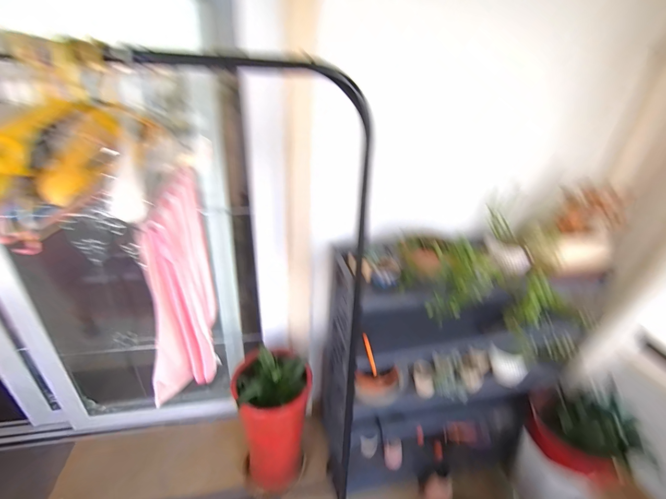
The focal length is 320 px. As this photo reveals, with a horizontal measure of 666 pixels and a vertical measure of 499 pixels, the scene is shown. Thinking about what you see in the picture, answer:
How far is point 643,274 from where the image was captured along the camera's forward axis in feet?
3.545

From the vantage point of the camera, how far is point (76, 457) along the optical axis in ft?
4.337

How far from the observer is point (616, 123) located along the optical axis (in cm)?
112.1

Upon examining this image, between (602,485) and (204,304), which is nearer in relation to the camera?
(204,304)

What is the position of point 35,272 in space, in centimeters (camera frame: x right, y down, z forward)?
(-151.2, 11.8, 161.9)

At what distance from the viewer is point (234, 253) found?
119.8 cm

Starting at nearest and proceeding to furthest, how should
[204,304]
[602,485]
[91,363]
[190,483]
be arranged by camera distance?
1. [204,304]
2. [602,485]
3. [190,483]
4. [91,363]

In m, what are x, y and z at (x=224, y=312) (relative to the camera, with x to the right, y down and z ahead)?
(-0.443, 0.259, 1.304)

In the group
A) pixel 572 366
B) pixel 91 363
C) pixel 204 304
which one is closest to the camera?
pixel 204 304

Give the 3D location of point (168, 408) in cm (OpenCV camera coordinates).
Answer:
(-74.6, 72.2, 144.8)

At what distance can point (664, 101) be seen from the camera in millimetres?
1015

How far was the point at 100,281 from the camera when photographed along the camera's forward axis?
6.007 ft

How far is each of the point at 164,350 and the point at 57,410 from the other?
1.355 metres

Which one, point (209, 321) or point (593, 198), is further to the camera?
point (593, 198)

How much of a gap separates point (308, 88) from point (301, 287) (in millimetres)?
727

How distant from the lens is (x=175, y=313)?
1.654 ft

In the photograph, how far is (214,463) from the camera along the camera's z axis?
1358mm

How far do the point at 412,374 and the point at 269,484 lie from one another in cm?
69.7

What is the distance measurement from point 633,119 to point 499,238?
2.036ft

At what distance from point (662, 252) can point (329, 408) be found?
1321mm

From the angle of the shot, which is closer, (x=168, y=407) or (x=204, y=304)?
(x=204, y=304)

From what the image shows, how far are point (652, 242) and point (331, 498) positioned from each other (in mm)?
1417

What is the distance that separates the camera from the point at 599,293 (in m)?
1.158
